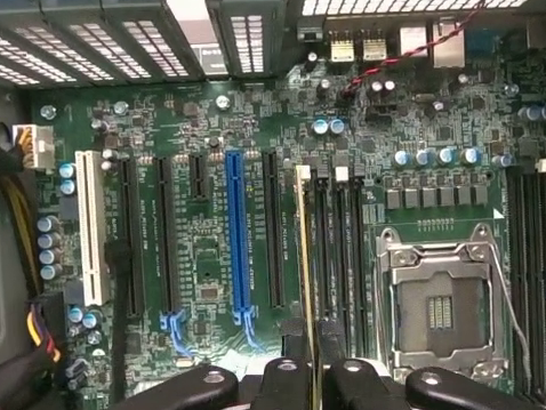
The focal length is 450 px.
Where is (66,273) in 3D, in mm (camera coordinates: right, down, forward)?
(-120, 40, 263)

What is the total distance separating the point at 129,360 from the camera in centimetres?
26.6

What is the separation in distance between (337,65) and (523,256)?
6.20 inches

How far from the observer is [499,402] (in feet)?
0.30

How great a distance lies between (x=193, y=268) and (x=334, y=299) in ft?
0.28

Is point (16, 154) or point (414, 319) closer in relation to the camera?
point (16, 154)

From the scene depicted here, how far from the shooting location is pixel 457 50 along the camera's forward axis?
232 mm

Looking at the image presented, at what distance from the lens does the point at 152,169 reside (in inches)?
10.30

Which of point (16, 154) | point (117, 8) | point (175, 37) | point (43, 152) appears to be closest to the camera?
point (117, 8)

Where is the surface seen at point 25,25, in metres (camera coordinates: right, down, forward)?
(-0.090, -0.065, 0.162)

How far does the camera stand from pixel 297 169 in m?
0.25

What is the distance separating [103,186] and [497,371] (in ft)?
0.84

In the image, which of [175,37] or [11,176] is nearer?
[175,37]

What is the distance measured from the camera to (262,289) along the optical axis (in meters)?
0.27

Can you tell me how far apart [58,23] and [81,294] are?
155 millimetres

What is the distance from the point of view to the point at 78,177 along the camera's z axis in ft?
0.81

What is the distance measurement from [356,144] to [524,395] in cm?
17.9

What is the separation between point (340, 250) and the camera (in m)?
0.26

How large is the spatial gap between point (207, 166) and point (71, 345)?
0.432ft

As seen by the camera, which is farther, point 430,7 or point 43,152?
point 43,152

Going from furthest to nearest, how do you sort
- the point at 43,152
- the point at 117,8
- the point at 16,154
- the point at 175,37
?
the point at 43,152, the point at 16,154, the point at 175,37, the point at 117,8

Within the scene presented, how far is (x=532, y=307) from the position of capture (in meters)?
0.26

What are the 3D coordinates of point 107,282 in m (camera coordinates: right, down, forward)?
(-0.093, 0.044, 0.256)
